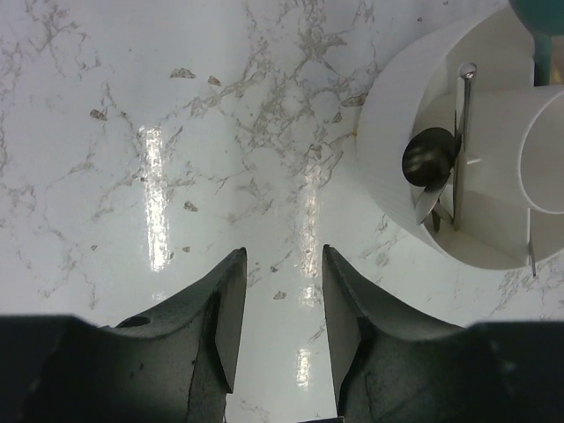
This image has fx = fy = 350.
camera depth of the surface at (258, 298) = 28.7 centimetres
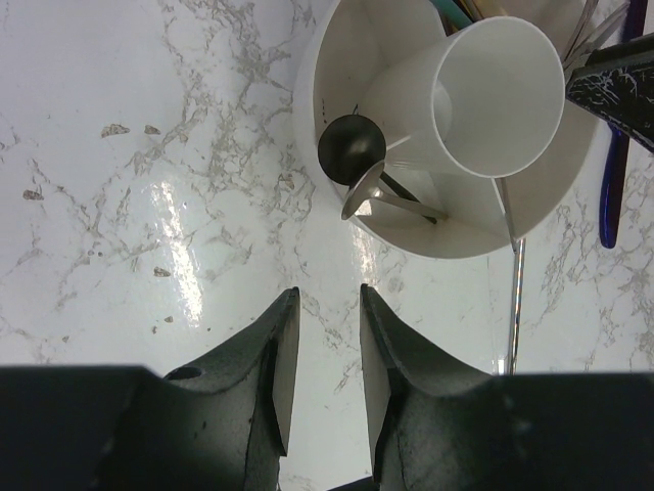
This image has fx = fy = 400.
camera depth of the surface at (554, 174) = 21.3 centimetres
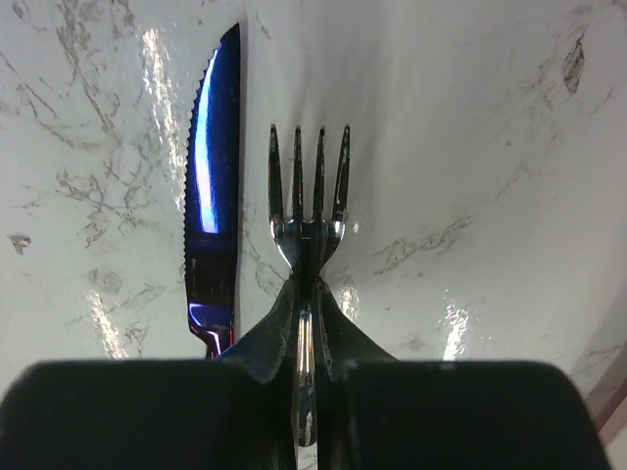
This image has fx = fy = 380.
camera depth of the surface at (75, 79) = 10.9 centimetres
